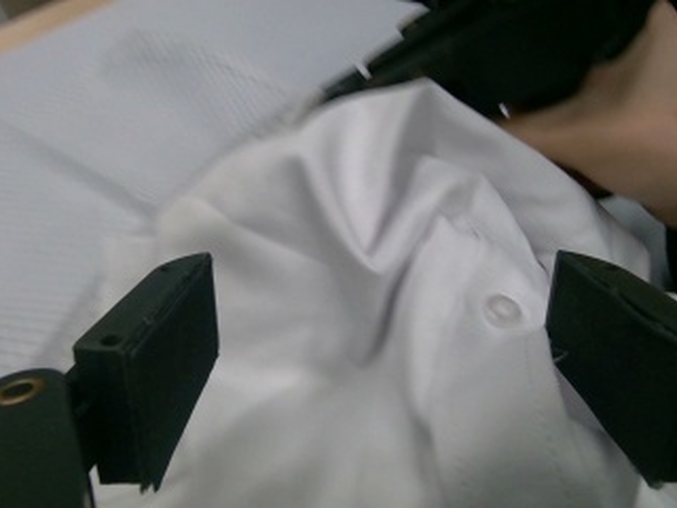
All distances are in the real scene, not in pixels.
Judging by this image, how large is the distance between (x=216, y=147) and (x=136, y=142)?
0.055 m

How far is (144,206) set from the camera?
26.5cm

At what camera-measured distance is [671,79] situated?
6.37 inches

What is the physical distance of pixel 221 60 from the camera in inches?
14.21

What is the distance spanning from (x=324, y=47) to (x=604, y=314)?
35.1 cm

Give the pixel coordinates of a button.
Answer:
(502, 310)

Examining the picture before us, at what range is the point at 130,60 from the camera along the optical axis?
36.3 centimetres

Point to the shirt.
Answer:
(362,255)

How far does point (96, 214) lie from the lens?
0.857 feet

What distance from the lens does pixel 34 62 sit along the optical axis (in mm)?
366

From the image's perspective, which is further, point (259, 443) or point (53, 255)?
point (53, 255)

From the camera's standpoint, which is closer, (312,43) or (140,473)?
(140,473)

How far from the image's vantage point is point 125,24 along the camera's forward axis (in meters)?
0.405

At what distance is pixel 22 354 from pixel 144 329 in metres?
0.183

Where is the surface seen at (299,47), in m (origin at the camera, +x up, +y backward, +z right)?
(0.169, -0.375, -0.032)

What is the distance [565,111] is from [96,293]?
22.6 centimetres

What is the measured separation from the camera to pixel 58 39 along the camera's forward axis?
0.388m

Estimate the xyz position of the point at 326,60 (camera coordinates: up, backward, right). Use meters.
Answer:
(0.153, -0.363, -0.009)

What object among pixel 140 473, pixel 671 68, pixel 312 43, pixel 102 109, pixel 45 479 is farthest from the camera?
pixel 312 43
